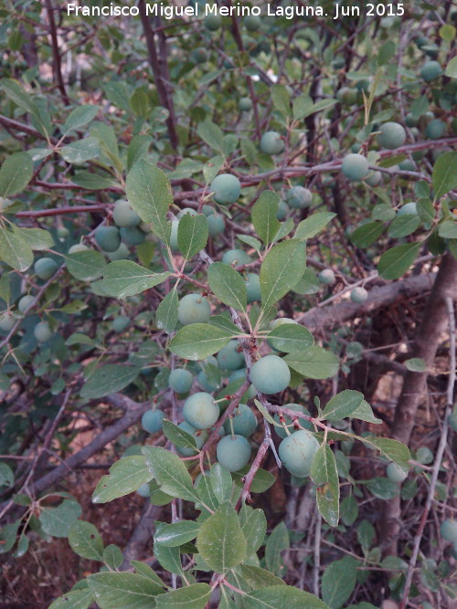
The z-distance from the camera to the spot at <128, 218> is 272 mm.
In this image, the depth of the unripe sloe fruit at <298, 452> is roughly 188 mm.
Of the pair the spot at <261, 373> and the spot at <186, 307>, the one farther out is the spot at <186, 307>.
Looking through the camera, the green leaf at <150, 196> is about 210 mm away.
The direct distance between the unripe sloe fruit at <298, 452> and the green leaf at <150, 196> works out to 94 mm.
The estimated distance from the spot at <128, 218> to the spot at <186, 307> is 68 mm.
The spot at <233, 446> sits 200 mm from the camera.
